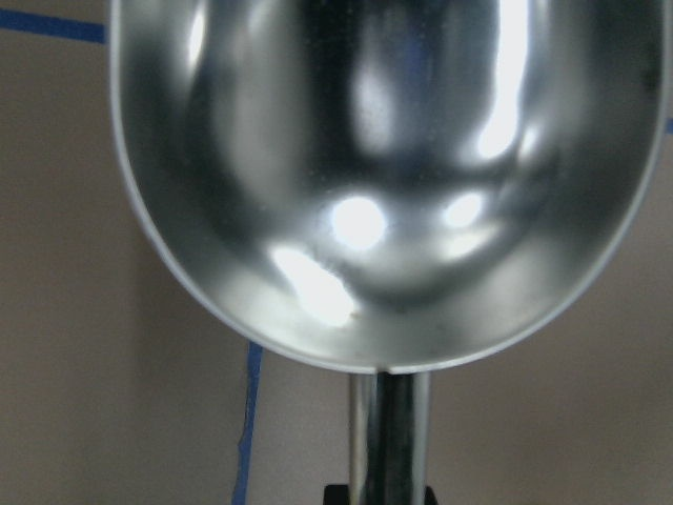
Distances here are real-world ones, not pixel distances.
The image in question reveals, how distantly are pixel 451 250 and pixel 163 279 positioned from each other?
0.748 feet

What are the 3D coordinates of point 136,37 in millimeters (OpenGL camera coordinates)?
(-46, 49, -111)

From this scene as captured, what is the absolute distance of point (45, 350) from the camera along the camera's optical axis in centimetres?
30.4

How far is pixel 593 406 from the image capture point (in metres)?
0.378

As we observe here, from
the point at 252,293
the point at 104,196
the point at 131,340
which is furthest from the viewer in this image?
the point at 131,340

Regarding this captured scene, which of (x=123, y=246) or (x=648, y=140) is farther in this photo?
(x=123, y=246)

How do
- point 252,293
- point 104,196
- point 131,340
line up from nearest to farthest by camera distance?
1. point 252,293
2. point 104,196
3. point 131,340

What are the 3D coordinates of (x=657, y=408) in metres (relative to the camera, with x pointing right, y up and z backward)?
(0.257, -0.127, -0.388)

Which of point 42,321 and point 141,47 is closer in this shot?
point 141,47

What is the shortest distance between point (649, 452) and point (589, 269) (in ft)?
1.257

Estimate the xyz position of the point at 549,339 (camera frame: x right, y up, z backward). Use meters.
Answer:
(0.155, -0.065, -0.357)

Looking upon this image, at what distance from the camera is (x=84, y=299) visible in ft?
0.982

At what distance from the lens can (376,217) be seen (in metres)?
0.123

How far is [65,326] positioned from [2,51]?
0.525 ft

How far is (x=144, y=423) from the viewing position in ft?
1.069

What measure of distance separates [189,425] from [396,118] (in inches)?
11.13

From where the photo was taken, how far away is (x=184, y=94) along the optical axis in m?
0.116

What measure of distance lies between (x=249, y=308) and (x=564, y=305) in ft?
0.235

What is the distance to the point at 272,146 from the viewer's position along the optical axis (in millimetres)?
122

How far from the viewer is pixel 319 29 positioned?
120 mm

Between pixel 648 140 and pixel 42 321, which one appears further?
pixel 42 321

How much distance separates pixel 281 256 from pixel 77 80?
21.9 cm

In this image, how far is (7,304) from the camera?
0.293m
